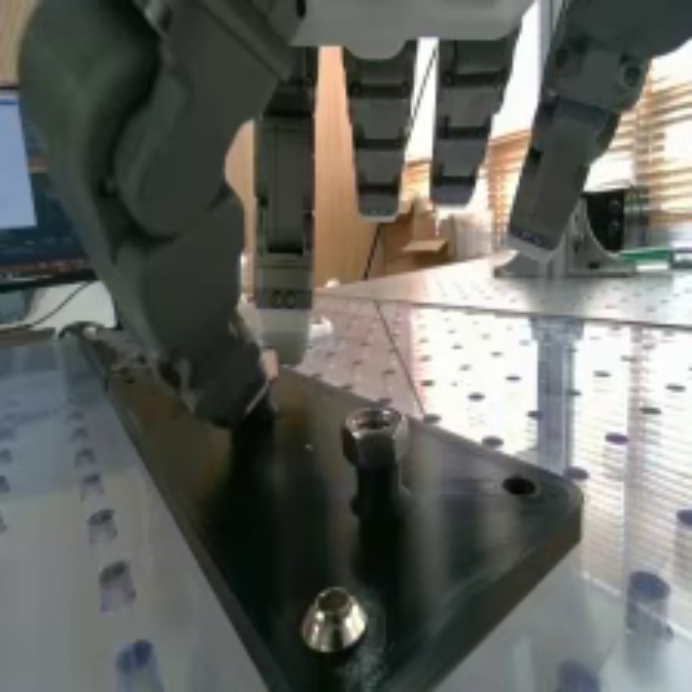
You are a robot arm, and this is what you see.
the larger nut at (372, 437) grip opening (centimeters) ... 1.3
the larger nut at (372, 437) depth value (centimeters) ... 8.4
